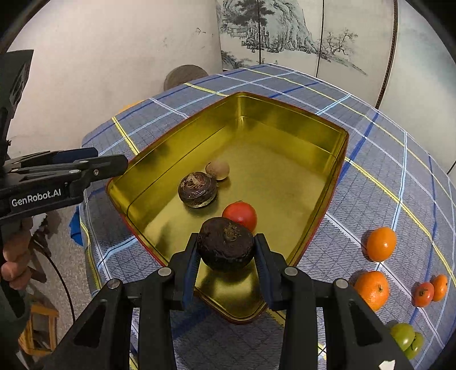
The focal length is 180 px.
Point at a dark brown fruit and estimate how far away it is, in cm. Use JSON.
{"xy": [197, 189], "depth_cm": 16.5}
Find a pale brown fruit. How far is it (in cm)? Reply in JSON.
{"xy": [218, 170], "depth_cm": 18.4}
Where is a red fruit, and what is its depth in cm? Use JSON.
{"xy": [240, 215], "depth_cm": 14.3}
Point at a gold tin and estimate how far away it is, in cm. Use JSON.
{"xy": [285, 106], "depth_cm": 21.2}
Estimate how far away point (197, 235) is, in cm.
11.2
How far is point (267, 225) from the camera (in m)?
0.166
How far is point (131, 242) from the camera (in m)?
0.161
